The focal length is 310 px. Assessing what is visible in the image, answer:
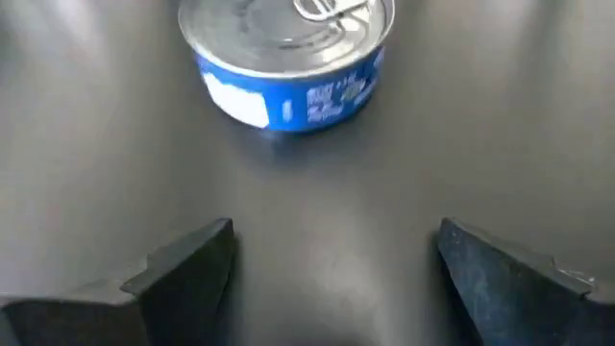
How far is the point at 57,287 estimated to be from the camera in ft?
0.343

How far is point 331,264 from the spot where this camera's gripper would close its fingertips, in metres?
0.012

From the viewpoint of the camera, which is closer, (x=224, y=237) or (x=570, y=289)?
(x=570, y=289)

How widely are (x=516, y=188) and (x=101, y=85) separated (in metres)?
0.191

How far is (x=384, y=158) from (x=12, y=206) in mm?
148

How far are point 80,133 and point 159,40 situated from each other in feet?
0.212

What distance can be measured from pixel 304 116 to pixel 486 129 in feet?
0.262

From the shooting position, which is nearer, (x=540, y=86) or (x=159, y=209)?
(x=159, y=209)

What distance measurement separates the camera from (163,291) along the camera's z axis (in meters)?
0.064

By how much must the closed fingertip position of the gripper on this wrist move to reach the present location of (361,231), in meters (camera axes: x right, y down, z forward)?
(0.009, 0.001, 0.003)

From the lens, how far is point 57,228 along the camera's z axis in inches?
4.53

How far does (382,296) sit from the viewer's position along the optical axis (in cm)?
10.2

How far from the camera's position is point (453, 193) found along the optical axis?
120 mm

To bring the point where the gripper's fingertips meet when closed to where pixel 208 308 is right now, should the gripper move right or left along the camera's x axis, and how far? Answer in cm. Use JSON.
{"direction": "left", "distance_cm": 3.8}

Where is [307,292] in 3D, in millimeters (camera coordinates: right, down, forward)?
(-1, 39, 103)

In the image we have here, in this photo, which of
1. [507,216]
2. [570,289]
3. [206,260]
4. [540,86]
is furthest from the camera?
[540,86]

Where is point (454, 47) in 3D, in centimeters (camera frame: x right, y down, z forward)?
(7.4, -6.7, 16.0)

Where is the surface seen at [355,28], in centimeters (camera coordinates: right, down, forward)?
(1.7, -5.7, 11.9)

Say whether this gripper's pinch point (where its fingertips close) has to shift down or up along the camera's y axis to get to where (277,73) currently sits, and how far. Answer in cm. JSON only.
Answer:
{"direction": "up", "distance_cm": 5.5}

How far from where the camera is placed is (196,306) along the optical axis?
0.078 meters

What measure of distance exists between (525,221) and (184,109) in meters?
0.148

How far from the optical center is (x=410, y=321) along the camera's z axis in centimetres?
9.8

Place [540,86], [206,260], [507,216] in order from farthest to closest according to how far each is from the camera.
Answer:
[540,86] → [507,216] → [206,260]

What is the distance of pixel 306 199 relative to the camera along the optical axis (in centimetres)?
11.9

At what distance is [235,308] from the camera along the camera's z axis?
0.101 metres

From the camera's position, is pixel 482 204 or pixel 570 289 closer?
pixel 570 289

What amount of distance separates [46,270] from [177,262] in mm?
73
